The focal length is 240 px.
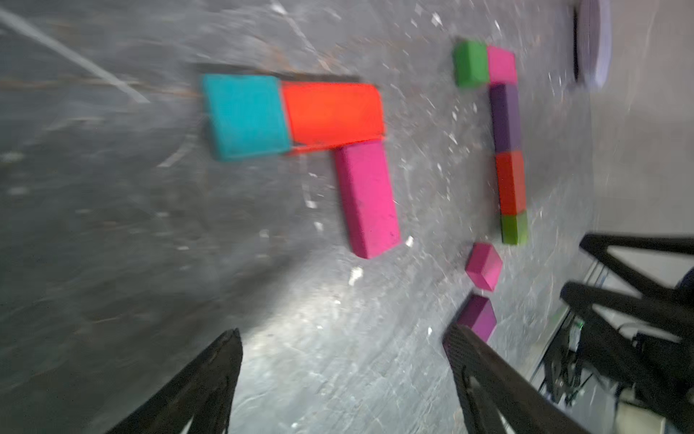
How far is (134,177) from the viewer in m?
0.09

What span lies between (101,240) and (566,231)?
21.41 inches

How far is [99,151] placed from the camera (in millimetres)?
86

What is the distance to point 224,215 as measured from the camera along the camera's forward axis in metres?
0.11

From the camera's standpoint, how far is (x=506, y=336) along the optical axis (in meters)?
0.27

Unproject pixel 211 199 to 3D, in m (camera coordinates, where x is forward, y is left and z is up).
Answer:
(0.106, 0.059, 0.004)

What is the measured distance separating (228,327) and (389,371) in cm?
11.5

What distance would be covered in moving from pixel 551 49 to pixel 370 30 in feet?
1.17

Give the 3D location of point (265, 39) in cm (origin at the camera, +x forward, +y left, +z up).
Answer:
(11.9, 3.9, 7.7)

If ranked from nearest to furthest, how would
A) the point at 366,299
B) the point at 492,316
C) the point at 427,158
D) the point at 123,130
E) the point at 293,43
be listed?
the point at 123,130 → the point at 293,43 → the point at 366,299 → the point at 427,158 → the point at 492,316

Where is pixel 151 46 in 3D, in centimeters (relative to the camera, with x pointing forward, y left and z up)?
(9.4, 7.6, 5.8)

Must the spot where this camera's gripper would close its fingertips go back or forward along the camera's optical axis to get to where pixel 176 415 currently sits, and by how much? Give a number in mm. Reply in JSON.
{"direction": "back", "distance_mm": 35}

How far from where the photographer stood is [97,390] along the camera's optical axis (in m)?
0.09

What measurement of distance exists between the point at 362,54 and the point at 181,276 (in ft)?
0.49

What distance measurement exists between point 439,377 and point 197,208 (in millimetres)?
216

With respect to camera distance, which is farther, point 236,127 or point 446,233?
point 446,233

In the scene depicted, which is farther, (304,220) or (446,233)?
(446,233)

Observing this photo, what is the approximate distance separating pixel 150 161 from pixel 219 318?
6.8cm

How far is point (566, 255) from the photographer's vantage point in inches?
15.42

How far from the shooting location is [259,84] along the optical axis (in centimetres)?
10.3

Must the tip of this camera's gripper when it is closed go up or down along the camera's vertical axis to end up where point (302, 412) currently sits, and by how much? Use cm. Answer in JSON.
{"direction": "down", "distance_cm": 5.4}

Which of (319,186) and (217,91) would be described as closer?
(217,91)

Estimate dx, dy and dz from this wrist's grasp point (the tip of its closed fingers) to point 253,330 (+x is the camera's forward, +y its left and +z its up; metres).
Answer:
(0.021, 0.045, -0.005)

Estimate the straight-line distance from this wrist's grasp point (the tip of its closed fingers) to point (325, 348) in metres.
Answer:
0.05

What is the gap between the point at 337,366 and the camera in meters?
0.14

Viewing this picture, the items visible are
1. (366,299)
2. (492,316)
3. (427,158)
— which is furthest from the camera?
(492,316)

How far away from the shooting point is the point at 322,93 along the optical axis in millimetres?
120
